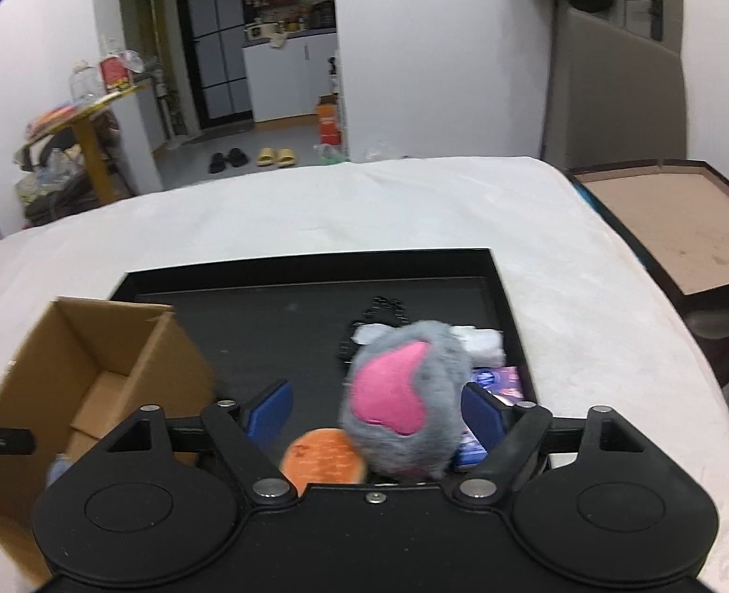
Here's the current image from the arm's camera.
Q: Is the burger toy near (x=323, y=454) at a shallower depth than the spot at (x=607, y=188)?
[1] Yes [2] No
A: 1
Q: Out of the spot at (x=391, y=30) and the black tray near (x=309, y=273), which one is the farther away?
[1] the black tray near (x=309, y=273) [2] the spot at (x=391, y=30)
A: 2
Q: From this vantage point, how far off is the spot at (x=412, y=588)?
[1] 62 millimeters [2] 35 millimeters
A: 2
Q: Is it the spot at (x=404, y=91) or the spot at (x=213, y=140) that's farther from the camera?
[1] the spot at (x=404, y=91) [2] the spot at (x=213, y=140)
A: 2
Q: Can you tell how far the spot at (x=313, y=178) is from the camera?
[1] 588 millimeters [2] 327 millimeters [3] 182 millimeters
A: 1
